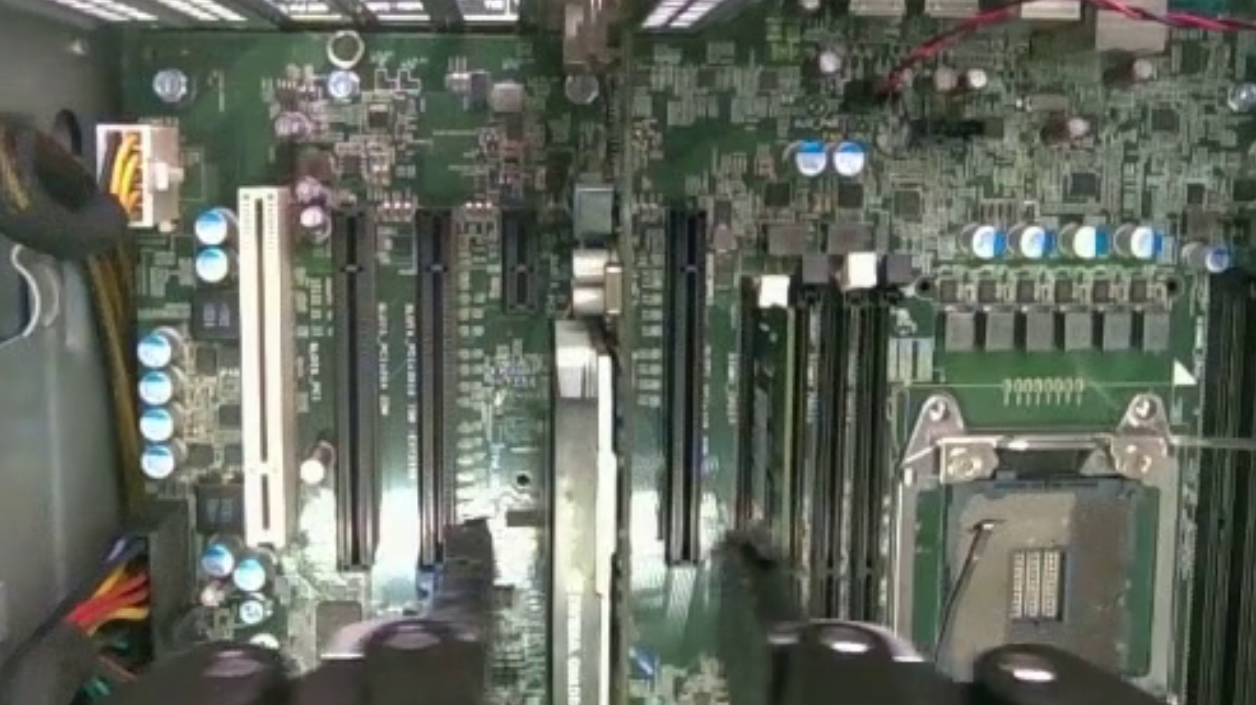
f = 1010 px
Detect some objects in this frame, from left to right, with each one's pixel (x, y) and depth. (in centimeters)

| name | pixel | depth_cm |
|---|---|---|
| blue silver capacitor | [154, 423] | 24.1 |
| blue silver capacitor | [156, 388] | 24.1 |
| blue silver capacitor | [159, 347] | 24.0 |
| blue silver capacitor | [212, 227] | 23.9 |
| blue silver capacitor | [212, 265] | 24.0 |
| white expansion slot | [266, 296] | 23.7 |
| black memory slot | [355, 263] | 24.3 |
| black memory slot | [434, 230] | 24.6 |
| black memory slot | [684, 327] | 25.0 |
| black expansion slot | [847, 439] | 25.6 |

